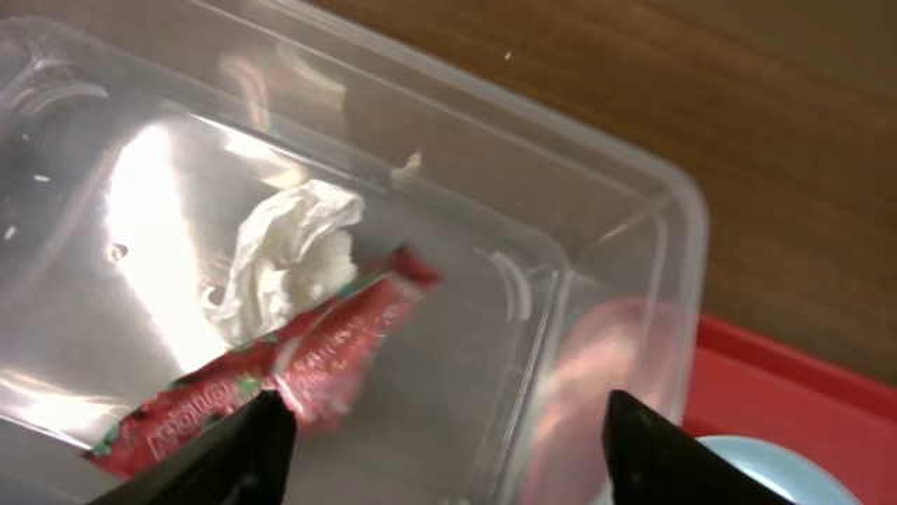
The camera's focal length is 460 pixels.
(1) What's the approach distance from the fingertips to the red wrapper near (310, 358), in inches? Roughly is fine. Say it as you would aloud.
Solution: three inches
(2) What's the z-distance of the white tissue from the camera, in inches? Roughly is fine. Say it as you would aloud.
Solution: eight inches
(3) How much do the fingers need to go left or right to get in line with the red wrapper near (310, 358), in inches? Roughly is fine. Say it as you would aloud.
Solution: two inches to the left
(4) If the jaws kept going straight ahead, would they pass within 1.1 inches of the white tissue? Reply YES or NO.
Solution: NO
